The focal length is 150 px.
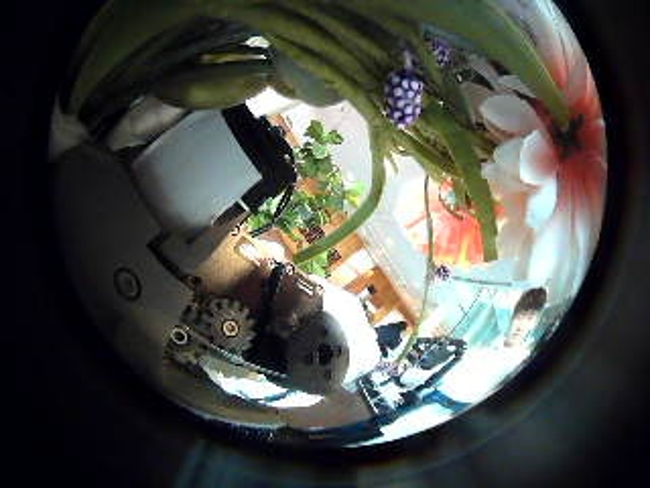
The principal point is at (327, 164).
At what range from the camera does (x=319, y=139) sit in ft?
5.57
